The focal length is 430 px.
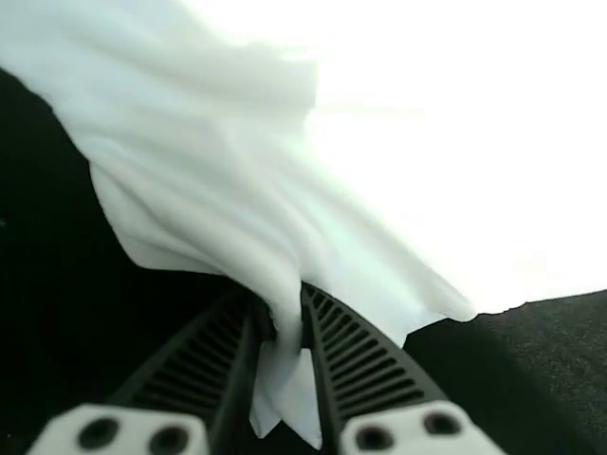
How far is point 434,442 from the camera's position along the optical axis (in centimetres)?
7.3

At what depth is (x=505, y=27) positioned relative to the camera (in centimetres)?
11.7

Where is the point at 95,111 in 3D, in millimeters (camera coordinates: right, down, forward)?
(-66, -35, 130)

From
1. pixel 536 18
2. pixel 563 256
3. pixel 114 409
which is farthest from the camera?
pixel 563 256

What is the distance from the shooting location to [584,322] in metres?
0.168

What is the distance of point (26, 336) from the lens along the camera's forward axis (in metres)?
0.189

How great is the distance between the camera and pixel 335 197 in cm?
13.9

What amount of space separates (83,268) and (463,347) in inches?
6.15

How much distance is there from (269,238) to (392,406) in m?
0.069

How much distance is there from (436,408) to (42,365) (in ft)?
0.629

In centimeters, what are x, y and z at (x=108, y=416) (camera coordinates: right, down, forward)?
(-3.6, 3.3, 7.5)

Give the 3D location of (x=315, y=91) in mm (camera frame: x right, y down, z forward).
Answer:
(0, -40, 127)

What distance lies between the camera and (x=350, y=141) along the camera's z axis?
0.135 metres

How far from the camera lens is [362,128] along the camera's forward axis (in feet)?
0.437

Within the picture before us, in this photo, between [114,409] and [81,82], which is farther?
[81,82]

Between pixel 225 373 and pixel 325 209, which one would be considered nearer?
pixel 225 373

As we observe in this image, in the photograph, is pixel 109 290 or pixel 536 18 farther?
pixel 109 290

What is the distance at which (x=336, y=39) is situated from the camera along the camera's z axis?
0.120 metres

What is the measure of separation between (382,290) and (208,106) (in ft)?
0.277

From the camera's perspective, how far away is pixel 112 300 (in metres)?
0.176

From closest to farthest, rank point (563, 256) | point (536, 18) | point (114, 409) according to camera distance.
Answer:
point (114, 409) → point (536, 18) → point (563, 256)

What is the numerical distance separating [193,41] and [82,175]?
2.52 inches
